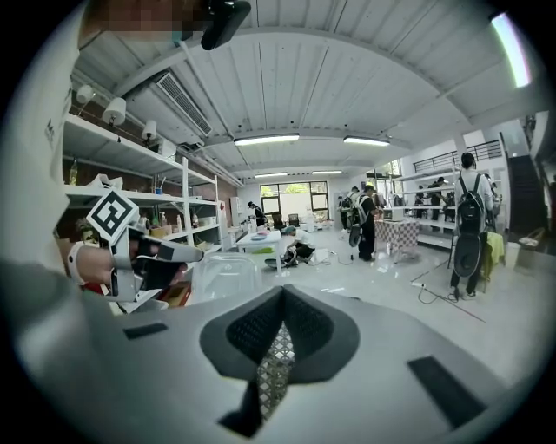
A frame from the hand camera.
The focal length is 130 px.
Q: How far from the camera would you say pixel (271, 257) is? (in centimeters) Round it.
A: Approximately 179 cm.
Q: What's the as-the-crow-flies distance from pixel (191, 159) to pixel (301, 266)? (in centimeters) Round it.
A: Just about 333 cm.
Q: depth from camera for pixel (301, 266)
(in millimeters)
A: Approximately 2577 mm.
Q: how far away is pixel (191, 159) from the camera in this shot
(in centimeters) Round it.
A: 242 cm from the camera.
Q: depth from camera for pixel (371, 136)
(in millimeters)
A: Somewhere near 2554 mm.
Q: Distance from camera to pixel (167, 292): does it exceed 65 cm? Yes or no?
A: Yes
